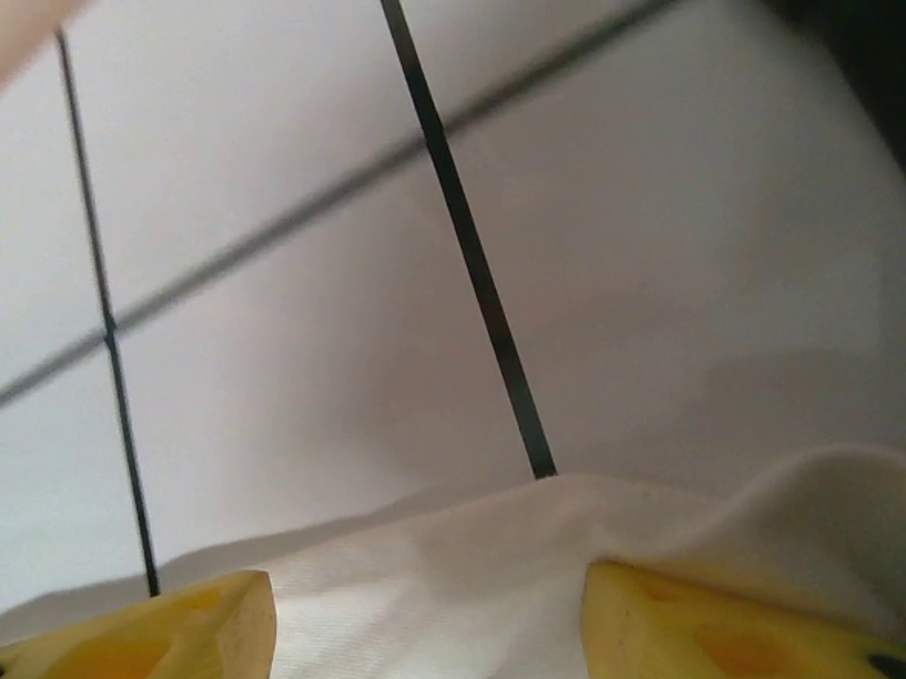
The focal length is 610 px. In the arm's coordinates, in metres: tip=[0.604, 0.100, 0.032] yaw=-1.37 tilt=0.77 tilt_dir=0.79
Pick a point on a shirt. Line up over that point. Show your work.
Shirt: at (430, 615)
Going straight down, the gripper lands at: (466, 583)
Gap right in the picture ≈ -0.007 m
Gap up in the picture ≈ -0.006 m
Picture right, in the arm's axes = (cos(yaw), sin(yaw)) = (cos(-1.37), sin(-1.37)) = (0.199, -0.980)
Picture up, in the arm's axes = (-sin(yaw), cos(yaw)) = (0.980, 0.199)
Move = gap right * picture right + gap up * picture up = -0.007 * (0.199, -0.980) + (-0.006) * (0.980, 0.199) = (-0.007, 0.006) m
Goal = tip + move = (0.604, 0.100) + (-0.007, 0.006) = (0.597, 0.106) m
Distance to move = sqrt((-0.007)^2 + 0.006^2) = 0.009 m
Lined up before the move (within 0.02 m)? 0.009 < 0.02, so yes
